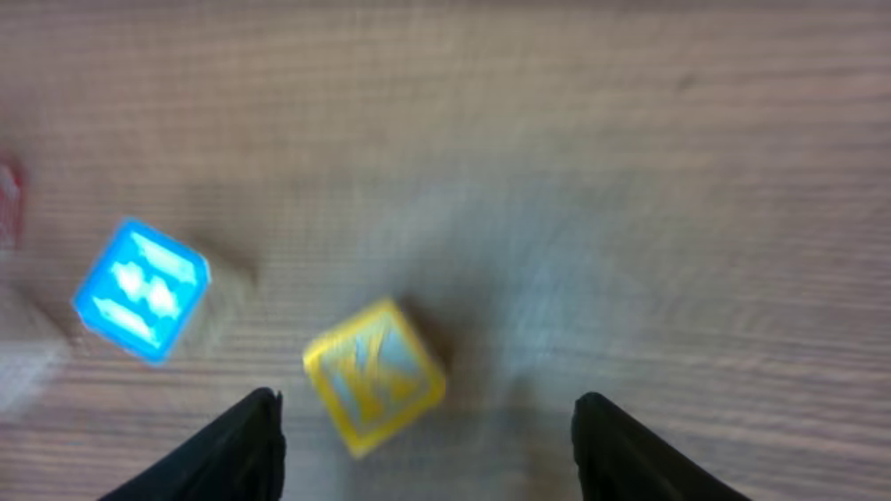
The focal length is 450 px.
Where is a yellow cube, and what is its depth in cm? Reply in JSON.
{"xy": [376, 375], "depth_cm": 12.8}
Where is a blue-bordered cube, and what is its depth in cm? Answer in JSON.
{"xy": [141, 292], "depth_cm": 13.0}
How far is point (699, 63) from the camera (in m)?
0.17
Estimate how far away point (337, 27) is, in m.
0.18
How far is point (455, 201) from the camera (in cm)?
16.3
